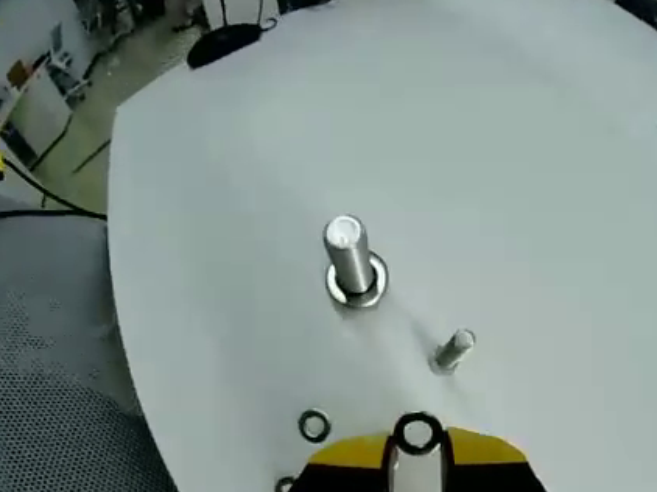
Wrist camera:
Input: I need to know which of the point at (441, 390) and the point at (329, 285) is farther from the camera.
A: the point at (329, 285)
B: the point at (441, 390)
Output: A
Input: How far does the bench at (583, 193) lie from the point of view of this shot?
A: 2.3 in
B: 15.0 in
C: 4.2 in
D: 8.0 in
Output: D
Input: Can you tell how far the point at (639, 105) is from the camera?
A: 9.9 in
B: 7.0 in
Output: A
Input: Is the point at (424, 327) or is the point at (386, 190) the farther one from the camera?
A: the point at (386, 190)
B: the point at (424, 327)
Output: A
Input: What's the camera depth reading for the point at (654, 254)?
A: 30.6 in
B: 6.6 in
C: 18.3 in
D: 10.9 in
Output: B
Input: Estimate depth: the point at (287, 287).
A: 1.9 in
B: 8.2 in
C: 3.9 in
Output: B
